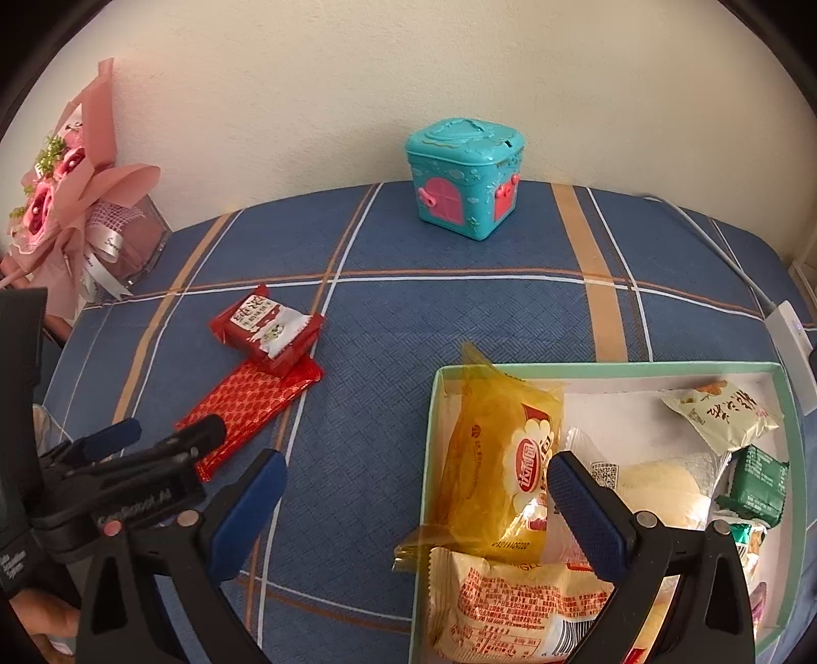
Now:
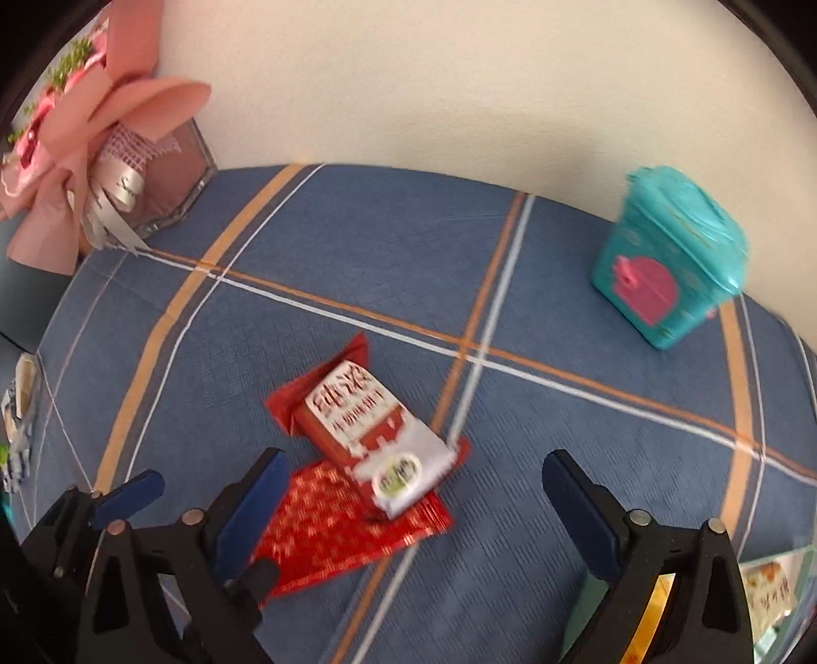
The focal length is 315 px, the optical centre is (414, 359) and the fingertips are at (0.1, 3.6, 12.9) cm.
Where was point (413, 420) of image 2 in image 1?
[285, 308]
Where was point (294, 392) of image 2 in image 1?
[224, 317]
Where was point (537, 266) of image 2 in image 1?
[378, 221]
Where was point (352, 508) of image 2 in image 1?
[261, 378]
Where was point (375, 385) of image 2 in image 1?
[267, 301]
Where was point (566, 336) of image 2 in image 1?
[396, 252]
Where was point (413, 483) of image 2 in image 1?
[281, 333]
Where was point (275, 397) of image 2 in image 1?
[214, 322]
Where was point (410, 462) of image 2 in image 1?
[281, 324]
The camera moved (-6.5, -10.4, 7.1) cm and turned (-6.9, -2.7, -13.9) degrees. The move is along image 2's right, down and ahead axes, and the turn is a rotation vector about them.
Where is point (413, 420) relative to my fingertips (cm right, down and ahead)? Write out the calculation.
In image 1: (285, 308)
Lens distortion: small
Without the rotation = (285, 308) rotated by (6.9, 2.7, 13.9) degrees = (319, 241)
Parallax in y = 241 - 420 = -179 px
Pixels from centre = 241 - 359 = -118 px
Depth = (focal length * move down - pixels from centre * move ahead) / parallax = (315 * (-10.4) - (-118) * 7.1) / (-179) = (-3276 - (-837.8)) / (-179) = -2438.2 / (-179) = 13.6 cm
Right of the camera = (x - centre x) * depth / focal length = (413 - 414) * 13.6 / 315 = 0.0 cm
Down from the camera = (y - centre y) * depth / focal length = (420 - 359) * 13.6 / 315 = 2.6 cm
Offset = (right, down, depth) - fingertips = (0.0, 2.6, 13.6) - (0.1, 3.6, 12.9) = (-0.1, -1.0, 0.7) cm
Between the fingers? maybe
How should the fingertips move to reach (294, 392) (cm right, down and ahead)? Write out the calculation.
In image 1: (224, 317)
Lens distortion: too large to triangulate
Depth by eye ≈ 13.3 cm
Right of the camera ≈ -5.3 cm
Down from the camera ≈ 1.5 cm
Offset = (right, down, depth) - fingertips = (-5.3, 1.5, 13.3) - (0.1, 3.6, 12.9) = (-5.4, -2.1, 0.4) cm
Between the fingers? no
